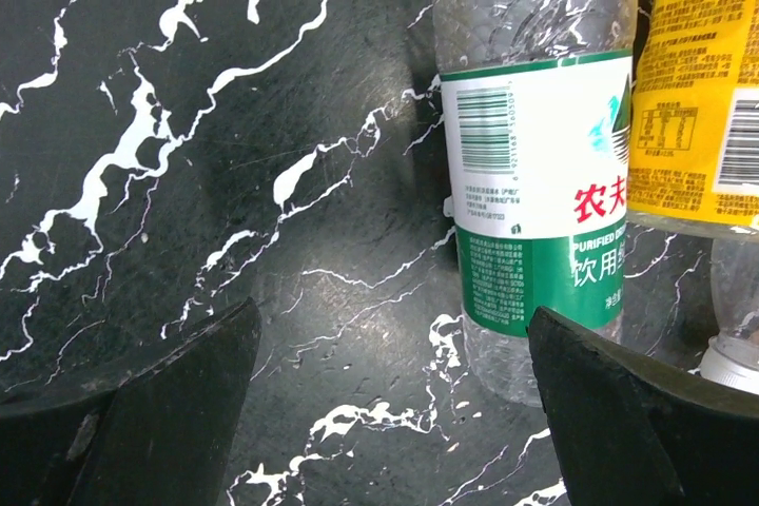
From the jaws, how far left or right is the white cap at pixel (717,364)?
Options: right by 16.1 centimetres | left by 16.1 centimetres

right by 16.1 centimetres

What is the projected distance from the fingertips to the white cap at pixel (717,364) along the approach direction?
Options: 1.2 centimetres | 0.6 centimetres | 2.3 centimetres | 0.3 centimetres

2.3 centimetres

